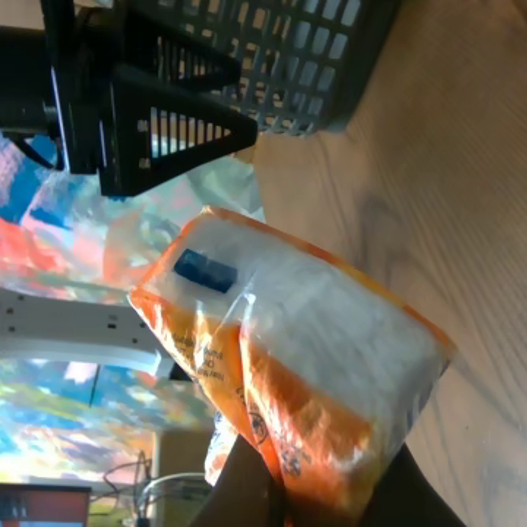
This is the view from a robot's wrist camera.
measured depth of the snack bag near (315,359):
7 cm
grip width for the snack bag near (315,359):
3 cm
